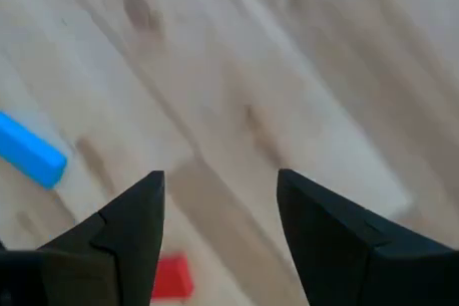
the red block near (172,282) left or right of hand: left
left or right from the jaws to the blue bar block near (23,149): left
tool tip to the blue bar block near (23,149) along axis: 14 centimeters
TCP approach offset of the red block near (172,282): 9 centimeters
